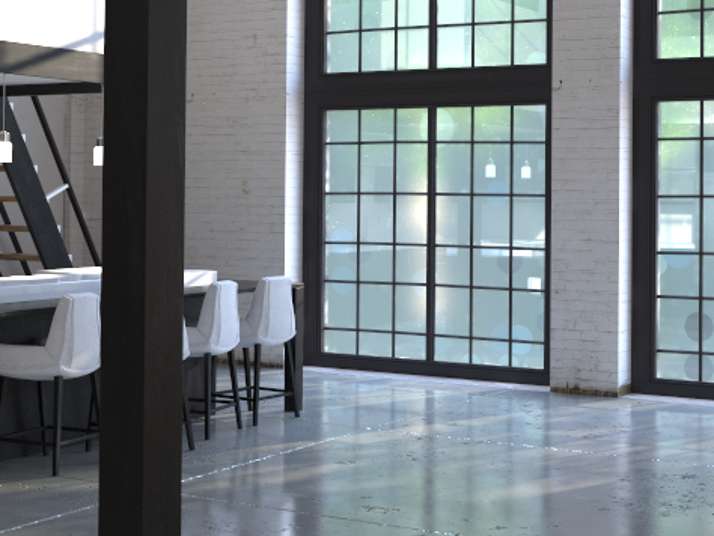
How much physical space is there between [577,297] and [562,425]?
1552 mm

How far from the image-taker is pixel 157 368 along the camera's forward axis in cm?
370

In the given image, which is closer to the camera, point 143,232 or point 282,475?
point 143,232

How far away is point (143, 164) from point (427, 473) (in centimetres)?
394

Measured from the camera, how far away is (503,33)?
34.5 feet

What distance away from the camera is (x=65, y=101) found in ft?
41.0

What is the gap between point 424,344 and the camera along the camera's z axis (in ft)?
36.3

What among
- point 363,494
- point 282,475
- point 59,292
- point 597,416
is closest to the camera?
point 363,494

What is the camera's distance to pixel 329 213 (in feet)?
37.8

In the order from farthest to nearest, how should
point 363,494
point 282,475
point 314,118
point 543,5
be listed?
point 314,118, point 543,5, point 282,475, point 363,494

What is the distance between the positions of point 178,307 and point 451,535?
258 centimetres

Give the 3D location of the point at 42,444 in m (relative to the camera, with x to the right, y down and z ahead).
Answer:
(-1.64, 0.92, 7.23)

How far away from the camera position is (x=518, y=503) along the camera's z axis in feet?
21.3

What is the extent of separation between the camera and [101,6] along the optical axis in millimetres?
8866

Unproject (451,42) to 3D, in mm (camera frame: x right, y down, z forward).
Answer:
(767, -1839, 10795)

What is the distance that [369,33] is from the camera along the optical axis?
11.2 m

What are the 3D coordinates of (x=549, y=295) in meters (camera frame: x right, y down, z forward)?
(1.50, 0.22, 10.35)

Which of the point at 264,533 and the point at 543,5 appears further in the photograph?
the point at 543,5

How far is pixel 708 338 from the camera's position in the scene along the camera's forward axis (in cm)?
973

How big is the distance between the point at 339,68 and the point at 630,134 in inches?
109

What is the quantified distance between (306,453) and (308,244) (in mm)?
4026

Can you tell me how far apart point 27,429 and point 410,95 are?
4645 millimetres

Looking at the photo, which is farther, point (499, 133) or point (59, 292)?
point (499, 133)
